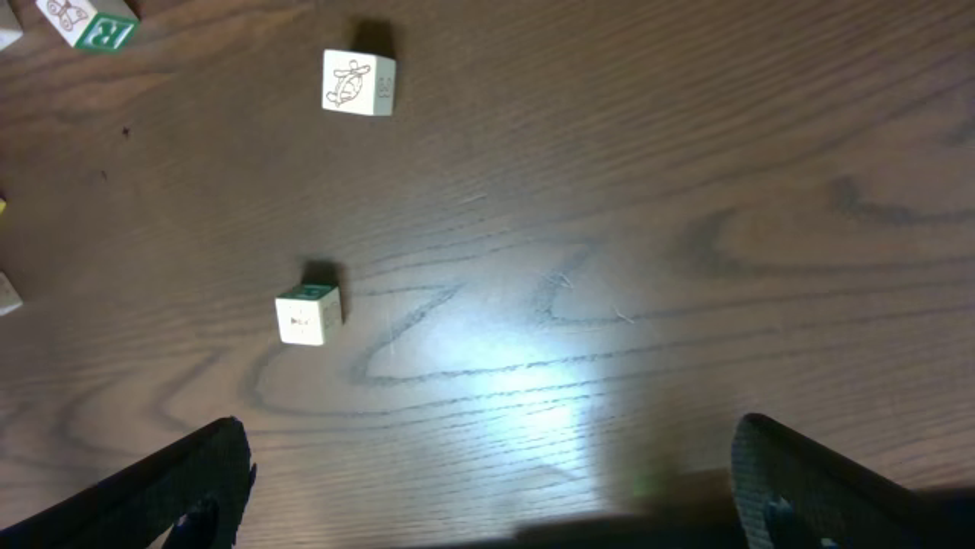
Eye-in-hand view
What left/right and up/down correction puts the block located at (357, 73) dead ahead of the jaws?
6.7 centimetres left; 5.8 centimetres up
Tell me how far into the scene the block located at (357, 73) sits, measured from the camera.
25.6 centimetres
